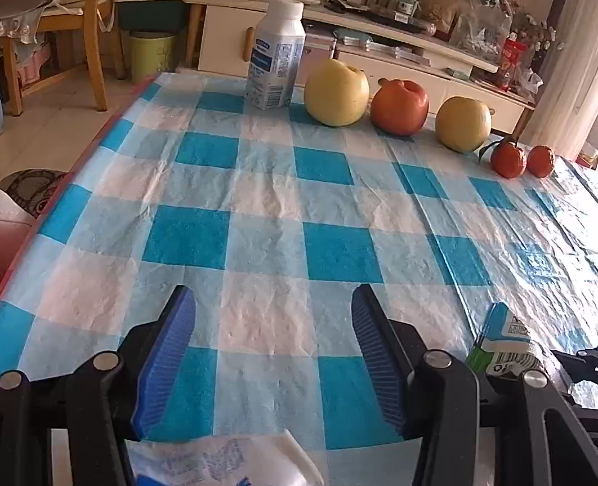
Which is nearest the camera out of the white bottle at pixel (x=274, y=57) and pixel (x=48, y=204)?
pixel (x=48, y=204)
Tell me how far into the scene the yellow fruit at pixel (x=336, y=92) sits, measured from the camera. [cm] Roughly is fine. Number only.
36
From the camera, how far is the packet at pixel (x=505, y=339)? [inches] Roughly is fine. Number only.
7
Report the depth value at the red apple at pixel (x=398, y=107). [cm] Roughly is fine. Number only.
39
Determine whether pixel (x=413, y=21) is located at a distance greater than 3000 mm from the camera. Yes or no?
no
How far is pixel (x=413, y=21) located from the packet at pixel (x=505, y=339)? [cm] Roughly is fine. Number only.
156
